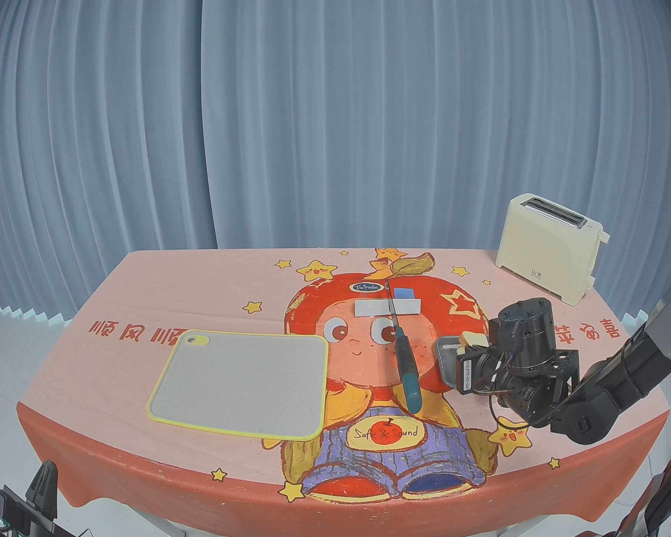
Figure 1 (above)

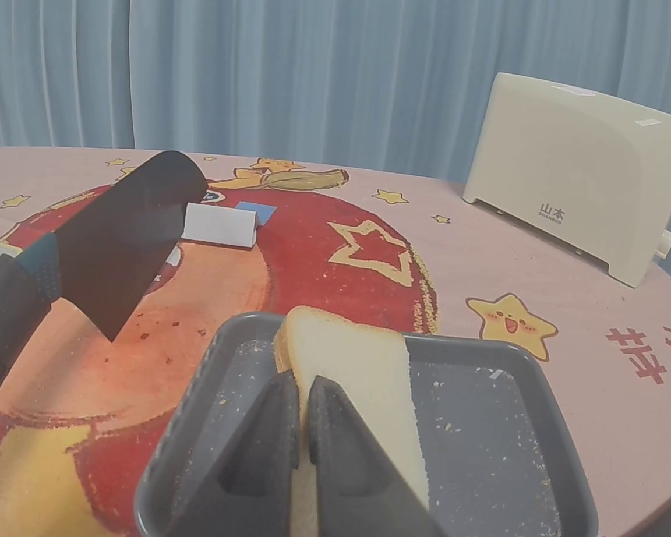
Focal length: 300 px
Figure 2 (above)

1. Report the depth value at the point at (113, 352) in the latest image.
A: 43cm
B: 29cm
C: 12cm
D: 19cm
C: 12cm
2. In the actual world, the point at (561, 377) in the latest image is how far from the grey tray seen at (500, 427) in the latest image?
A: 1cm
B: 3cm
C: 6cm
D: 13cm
C: 6cm
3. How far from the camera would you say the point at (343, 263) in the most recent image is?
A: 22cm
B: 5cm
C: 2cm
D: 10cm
A: 22cm
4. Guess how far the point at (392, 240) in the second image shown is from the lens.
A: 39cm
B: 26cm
B: 26cm
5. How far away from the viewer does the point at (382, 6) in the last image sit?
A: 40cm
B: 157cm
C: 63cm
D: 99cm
C: 63cm
